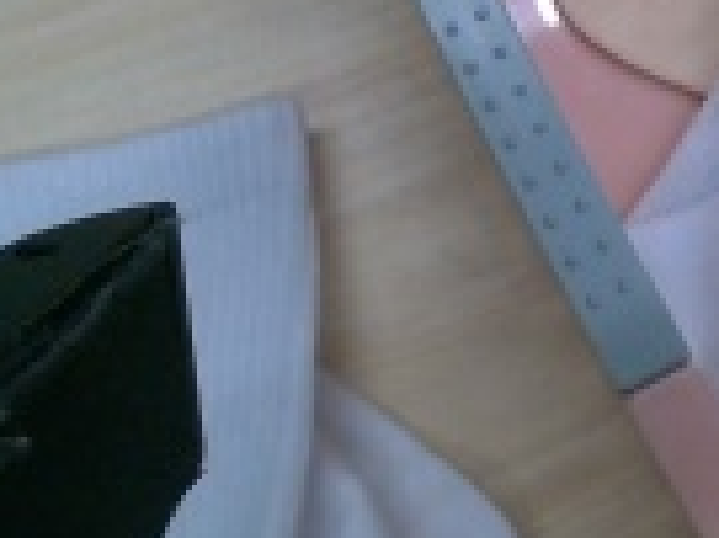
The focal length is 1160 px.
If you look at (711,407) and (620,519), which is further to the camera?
(620,519)

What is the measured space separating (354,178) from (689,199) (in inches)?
2.71

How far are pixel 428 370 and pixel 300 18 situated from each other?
0.260 feet

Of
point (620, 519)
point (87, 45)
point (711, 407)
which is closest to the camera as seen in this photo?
point (711, 407)

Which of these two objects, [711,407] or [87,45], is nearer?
[711,407]

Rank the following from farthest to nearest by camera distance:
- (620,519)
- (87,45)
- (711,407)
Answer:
1. (87,45)
2. (620,519)
3. (711,407)

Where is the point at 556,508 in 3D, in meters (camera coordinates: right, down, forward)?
(0.038, 0.047, 0.226)

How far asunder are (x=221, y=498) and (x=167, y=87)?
84 millimetres

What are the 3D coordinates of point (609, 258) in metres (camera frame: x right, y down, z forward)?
(0.032, -0.001, 0.148)

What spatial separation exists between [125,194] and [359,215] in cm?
4.6

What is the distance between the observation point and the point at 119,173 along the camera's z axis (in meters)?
0.248

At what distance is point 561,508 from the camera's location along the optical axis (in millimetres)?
226

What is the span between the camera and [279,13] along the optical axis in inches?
9.97

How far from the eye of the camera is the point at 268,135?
0.244 metres

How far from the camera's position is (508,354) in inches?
9.15

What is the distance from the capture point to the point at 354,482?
23.3 cm

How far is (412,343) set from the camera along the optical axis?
236mm

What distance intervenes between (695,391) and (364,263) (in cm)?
10.6

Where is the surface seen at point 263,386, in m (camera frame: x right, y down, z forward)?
(-0.017, 0.022, 0.239)

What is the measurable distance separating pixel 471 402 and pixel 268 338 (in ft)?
0.137

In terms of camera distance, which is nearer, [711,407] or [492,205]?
[711,407]

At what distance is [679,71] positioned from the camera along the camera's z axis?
23.1cm

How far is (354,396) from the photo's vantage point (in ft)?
0.774
